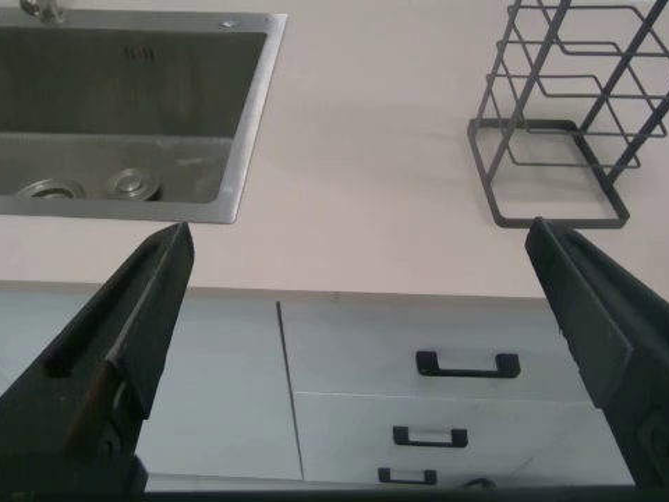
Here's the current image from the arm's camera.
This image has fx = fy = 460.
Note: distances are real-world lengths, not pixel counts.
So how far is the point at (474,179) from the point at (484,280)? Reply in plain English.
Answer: The vector from the point at (474,179) to the point at (484,280) has a length of 126 millimeters.
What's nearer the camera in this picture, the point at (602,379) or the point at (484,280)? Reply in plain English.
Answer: Between the point at (602,379) and the point at (484,280), the lens is nearest to the point at (602,379).
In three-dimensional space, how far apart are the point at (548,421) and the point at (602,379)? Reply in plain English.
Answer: The 3D distance between the point at (548,421) and the point at (602,379) comes to 621 millimeters.
